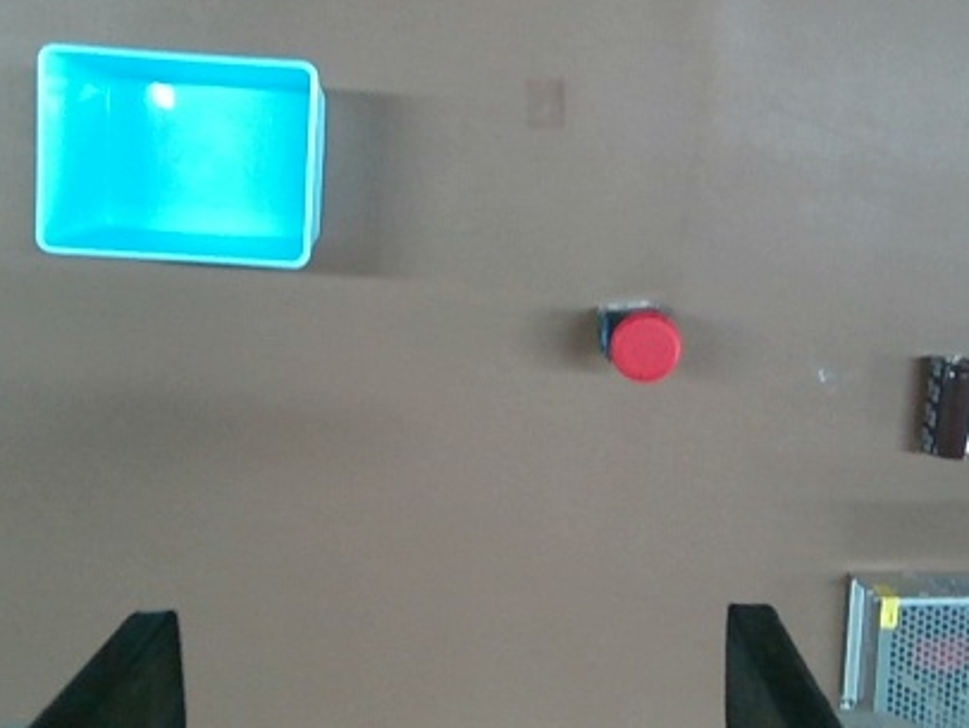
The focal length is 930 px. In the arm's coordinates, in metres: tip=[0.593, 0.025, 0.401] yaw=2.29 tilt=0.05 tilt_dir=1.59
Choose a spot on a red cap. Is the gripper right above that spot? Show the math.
Red cap: pixel (645, 347)
Spot straight below the gripper: (477, 302)
Gap right in the picture ≈ 0.092 m
Gap up in the picture ≈ -0.017 m
Picture right, in the arm's axes = (cos(yaw), sin(yaw)) = (cos(2.29), sin(2.29)) = (-0.659, 0.752)
Picture up, in the arm's axes = (-sin(yaw), cos(yaw)) = (-0.752, -0.659)
Move = gap right * picture right + gap up * picture up = 0.092 * (-0.659, 0.752) + (-0.017) * (-0.752, -0.659) = (-0.048, 0.080) m
New position = tip + move = (0.593, 0.025) + (-0.048, 0.080) = (0.545, 0.105) m
Length of the move = sqrt((-0.048)^2 + 0.080^2) = 0.093 m
Lined up (within 0.02 m)? 0.093 >= 0.02, so no
